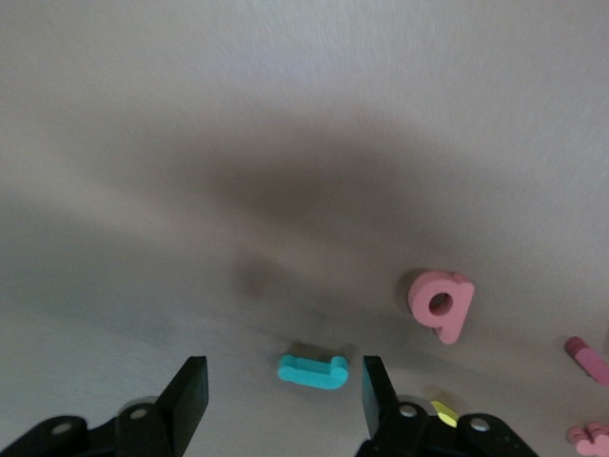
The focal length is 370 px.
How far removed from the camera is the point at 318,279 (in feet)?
0.528

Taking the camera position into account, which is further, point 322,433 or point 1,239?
point 322,433

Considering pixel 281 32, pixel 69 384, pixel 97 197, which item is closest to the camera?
pixel 281 32

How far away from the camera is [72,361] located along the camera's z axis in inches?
7.10

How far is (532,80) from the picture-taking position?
0.129m

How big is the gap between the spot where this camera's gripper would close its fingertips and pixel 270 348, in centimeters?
1.5

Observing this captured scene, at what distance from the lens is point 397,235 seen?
15.2 centimetres

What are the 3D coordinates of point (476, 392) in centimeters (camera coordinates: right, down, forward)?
(8.5, 8.1, 18.5)

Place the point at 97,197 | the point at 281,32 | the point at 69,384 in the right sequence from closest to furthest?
1. the point at 281,32
2. the point at 97,197
3. the point at 69,384

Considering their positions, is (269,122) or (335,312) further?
(335,312)

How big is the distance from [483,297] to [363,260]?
0.190 feet

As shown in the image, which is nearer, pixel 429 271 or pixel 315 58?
pixel 315 58

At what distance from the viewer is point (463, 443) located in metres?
0.100

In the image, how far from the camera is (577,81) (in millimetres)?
129

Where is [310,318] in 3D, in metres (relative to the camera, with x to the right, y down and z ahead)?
(0.001, 0.039, 0.169)

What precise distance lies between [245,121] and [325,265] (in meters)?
0.067

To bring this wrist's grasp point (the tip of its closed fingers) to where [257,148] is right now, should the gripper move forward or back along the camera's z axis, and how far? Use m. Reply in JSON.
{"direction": "back", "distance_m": 0.025}

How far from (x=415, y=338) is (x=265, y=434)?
98 mm

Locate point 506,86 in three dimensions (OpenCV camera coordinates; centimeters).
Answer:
(7.1, -5.2, 13.0)

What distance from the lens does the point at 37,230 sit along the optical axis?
15.4cm

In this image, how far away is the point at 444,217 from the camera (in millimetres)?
149

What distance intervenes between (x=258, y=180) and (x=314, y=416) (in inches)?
5.06

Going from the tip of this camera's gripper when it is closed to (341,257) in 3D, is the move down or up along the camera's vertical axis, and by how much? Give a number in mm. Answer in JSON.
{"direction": "up", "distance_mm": 52}

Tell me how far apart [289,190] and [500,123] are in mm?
82

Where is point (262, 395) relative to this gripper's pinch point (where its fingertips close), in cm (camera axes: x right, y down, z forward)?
(-1.3, 2.1, 2.3)

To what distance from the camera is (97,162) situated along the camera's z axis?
0.142 meters
